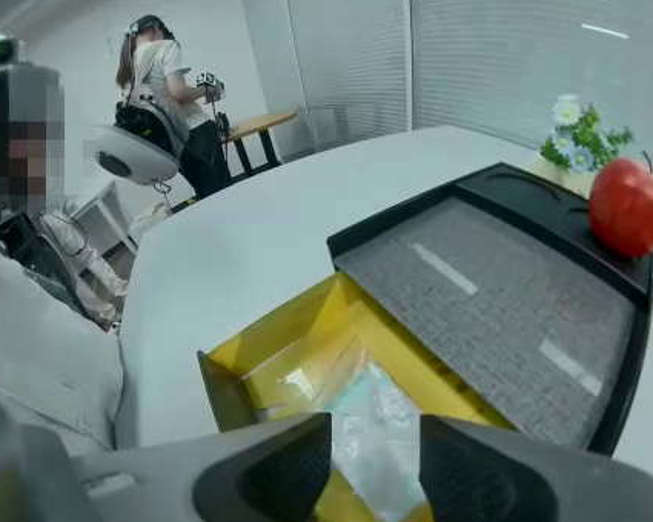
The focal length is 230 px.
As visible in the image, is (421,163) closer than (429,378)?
No

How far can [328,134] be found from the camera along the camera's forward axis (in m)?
1.669

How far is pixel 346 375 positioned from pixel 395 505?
96mm

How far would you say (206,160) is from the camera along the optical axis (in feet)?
3.748

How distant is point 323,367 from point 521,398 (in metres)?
0.138

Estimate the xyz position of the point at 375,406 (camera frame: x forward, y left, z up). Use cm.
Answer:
(13.7, -3.1, -10.0)

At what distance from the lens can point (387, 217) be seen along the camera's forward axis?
0.185 meters

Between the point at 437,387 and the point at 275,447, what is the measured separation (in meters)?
0.121

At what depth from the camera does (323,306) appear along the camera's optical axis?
191 millimetres

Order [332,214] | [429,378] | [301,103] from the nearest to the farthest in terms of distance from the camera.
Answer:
1. [429,378]
2. [332,214]
3. [301,103]

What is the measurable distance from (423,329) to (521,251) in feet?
0.359

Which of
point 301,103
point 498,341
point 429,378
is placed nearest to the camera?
point 498,341

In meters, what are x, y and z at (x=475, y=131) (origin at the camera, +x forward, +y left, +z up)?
(0.678, -0.495, 0.483)

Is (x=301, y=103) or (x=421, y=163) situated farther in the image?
(x=301, y=103)

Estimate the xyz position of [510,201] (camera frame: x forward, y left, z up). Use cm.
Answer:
(17.0, -16.3, 6.1)

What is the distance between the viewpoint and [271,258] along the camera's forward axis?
0.983 feet

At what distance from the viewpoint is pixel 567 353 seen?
0.076 m

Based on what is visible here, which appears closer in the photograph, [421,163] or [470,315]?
[470,315]

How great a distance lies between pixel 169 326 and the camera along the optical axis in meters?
0.255

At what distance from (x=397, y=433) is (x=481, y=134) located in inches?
34.24

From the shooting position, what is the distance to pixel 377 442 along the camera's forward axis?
0.387 feet

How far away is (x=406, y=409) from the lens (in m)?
0.129

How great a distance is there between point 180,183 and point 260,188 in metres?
2.735
